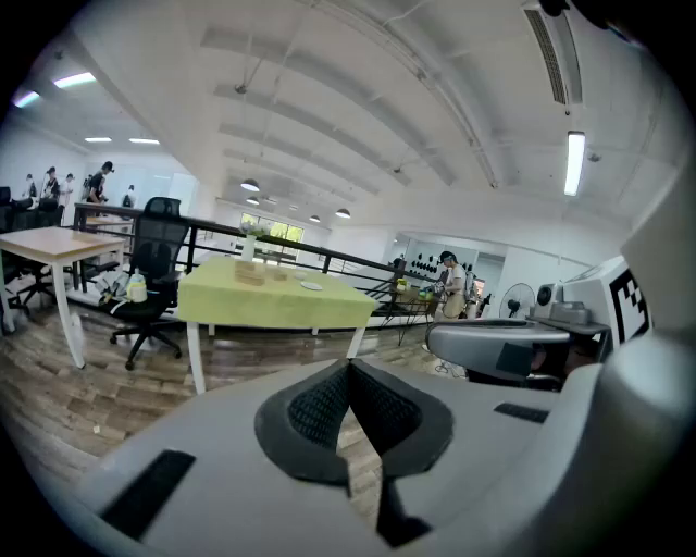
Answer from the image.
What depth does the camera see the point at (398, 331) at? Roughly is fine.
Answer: 2.9 meters
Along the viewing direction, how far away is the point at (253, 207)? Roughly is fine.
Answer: 6.2 meters
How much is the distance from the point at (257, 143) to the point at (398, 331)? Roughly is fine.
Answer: 6.0 meters
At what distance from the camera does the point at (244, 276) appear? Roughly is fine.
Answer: 0.8 meters
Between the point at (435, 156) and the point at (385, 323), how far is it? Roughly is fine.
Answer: 3.8 meters
